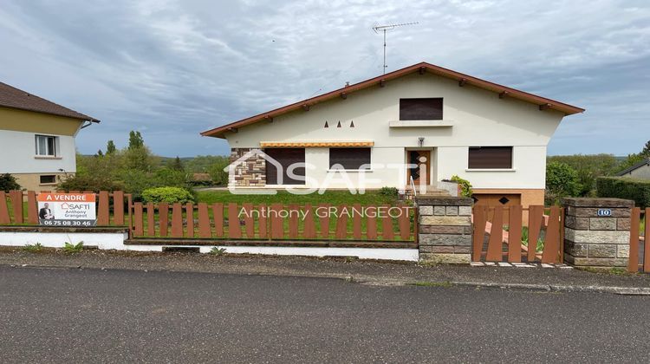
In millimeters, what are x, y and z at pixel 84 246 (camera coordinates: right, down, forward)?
(-4540, 1219, 6512)

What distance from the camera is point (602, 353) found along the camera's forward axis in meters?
3.13

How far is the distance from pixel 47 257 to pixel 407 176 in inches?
523

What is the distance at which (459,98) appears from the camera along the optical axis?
15.2 metres

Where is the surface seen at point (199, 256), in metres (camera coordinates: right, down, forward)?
(-2.24, 1.34, 6.17)

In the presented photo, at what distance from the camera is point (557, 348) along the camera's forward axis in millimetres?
3195

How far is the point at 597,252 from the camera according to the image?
18.0 ft

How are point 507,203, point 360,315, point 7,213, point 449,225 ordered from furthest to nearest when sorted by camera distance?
point 507,203
point 7,213
point 449,225
point 360,315

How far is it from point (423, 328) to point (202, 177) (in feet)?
103

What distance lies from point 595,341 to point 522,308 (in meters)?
0.83

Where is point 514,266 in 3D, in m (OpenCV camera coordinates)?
(3.08, 1.37, 5.61)

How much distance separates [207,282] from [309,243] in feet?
6.03

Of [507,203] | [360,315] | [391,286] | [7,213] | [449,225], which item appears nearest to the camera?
[360,315]

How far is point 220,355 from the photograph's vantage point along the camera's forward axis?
305 centimetres

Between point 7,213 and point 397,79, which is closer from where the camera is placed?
point 7,213

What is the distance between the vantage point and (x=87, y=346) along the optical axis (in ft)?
10.4

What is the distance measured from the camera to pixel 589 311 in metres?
4.04

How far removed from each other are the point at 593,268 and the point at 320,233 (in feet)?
14.5

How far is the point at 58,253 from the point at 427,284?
6540 millimetres

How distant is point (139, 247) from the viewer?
6426mm

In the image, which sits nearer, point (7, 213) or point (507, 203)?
point (7, 213)

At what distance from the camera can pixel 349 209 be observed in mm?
6184

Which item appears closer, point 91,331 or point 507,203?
point 91,331
